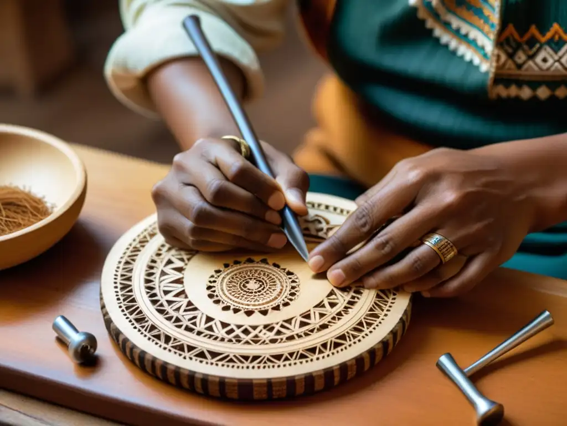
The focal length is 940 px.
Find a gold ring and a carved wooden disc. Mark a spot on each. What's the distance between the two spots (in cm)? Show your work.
Gold ring: at (441, 246), depth ~ 61.3 cm
Carved wooden disc: at (246, 313), depth ~ 60.0 cm
Offset in the image plane ~ 13.3 cm
Depth offset = 61.3 - 60.0 = 1.3 cm
Distance = sqrt(offset in the image plane**2 + depth offset**2) = sqrt(13.3**2 + 1.3**2) = 13.4 cm
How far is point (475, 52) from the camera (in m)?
0.719
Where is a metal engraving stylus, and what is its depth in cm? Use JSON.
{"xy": [242, 125], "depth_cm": 69.1}
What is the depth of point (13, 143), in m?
0.720
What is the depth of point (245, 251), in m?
0.659
